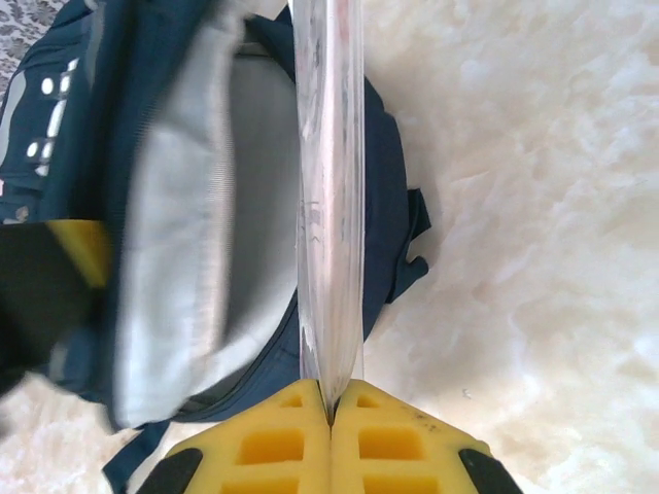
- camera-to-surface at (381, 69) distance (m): 0.289
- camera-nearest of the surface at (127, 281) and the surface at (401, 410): surface at (401, 410)
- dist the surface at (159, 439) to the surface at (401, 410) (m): 0.337
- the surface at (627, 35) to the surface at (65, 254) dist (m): 0.295
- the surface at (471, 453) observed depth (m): 0.061
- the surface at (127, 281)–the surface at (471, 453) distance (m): 0.174
